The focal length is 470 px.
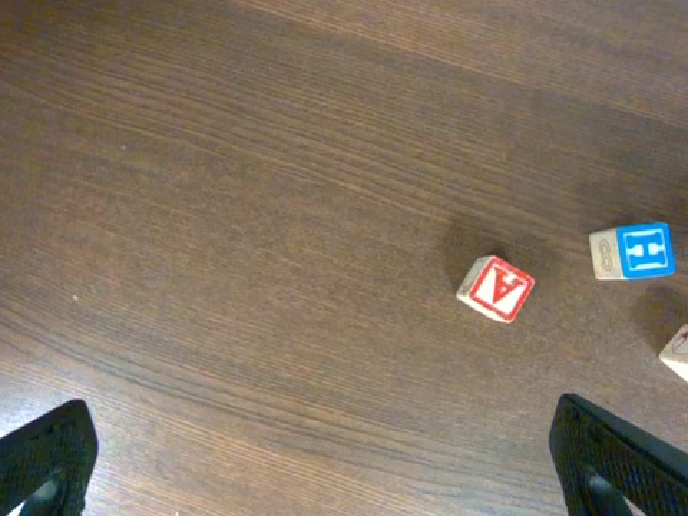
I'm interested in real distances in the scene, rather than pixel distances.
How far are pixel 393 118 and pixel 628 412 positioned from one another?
0.242 m

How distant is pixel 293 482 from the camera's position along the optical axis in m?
0.299

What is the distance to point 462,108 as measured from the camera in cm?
31.4

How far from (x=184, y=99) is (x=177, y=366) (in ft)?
0.598

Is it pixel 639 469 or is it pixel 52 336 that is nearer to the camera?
pixel 639 469

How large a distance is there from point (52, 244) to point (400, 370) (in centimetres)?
25.2

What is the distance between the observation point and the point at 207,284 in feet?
1.012

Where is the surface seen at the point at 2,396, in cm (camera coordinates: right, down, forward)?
(-23.3, 9.4, 30.5)

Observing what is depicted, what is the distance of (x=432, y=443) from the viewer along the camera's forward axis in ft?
0.981

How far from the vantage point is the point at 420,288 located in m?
0.306

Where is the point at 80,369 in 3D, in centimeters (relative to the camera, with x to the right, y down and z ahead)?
(-17.8, 7.5, 30.6)

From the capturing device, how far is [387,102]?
31.5 centimetres

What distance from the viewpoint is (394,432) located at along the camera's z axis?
300 mm

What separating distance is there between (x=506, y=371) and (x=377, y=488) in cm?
11.1

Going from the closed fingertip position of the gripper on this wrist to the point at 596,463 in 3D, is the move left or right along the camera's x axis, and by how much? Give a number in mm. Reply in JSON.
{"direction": "right", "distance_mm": 48}

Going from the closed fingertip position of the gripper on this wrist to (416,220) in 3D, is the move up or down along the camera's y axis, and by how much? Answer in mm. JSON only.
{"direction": "up", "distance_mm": 59}

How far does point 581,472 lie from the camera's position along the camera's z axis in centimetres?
8.5

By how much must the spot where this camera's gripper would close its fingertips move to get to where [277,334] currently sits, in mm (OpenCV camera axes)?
(-39, 16, 210)

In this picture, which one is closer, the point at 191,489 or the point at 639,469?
the point at 639,469

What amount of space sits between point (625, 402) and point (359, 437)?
17.1cm

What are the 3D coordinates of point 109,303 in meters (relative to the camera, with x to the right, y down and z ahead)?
(-0.159, 0.031, 0.308)

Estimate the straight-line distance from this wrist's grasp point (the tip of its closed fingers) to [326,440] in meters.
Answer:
0.222

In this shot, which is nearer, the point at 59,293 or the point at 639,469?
the point at 639,469

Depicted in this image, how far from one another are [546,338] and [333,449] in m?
0.155

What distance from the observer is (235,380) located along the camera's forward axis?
0.997ft
